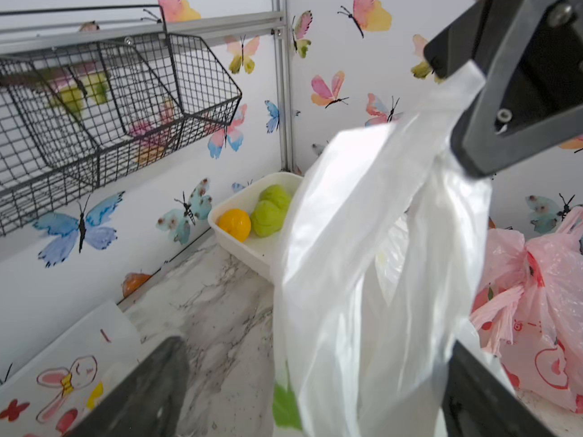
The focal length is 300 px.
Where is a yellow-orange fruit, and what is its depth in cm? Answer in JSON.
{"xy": [235, 223], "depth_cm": 61.1}
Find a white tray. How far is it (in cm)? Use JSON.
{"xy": [239, 252], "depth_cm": 57.6}
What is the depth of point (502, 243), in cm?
43.3
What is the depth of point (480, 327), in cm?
40.2
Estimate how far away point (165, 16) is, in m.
0.52
